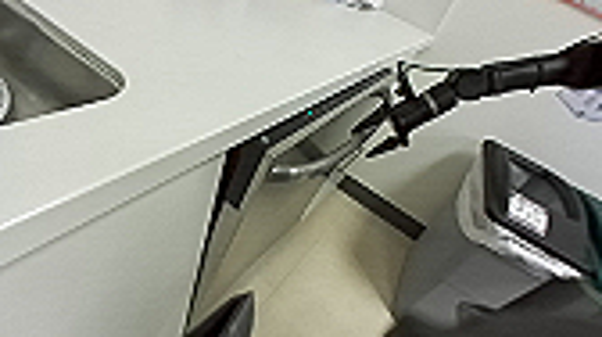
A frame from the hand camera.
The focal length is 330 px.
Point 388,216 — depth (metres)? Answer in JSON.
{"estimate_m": 1.7}

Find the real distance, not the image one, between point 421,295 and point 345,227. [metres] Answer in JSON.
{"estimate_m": 0.5}

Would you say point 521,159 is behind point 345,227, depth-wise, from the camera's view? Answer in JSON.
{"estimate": false}

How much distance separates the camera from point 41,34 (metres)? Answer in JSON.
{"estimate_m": 0.4}

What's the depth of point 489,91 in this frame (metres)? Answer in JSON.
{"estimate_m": 0.7}

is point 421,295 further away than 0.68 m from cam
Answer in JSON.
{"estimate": true}

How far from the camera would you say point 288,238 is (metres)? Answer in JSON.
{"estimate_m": 1.4}

